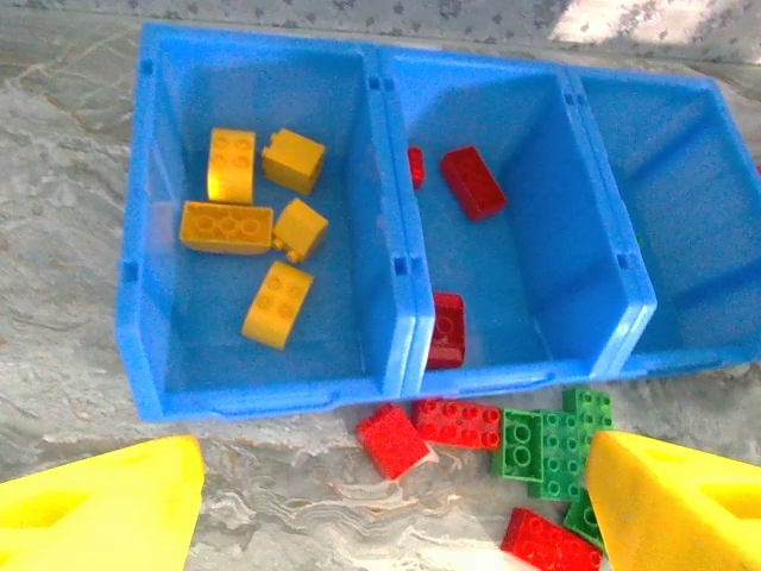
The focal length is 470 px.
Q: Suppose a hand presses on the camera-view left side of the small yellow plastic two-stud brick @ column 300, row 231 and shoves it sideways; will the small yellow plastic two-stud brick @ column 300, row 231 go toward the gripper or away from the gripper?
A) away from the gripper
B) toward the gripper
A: B
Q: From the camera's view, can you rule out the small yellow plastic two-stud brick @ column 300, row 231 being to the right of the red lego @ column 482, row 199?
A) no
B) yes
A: B
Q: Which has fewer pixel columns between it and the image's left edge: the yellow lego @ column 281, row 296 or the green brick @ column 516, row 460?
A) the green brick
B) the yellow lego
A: B
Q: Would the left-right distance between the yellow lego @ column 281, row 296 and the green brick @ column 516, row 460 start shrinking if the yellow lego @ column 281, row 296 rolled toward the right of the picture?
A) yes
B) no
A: A
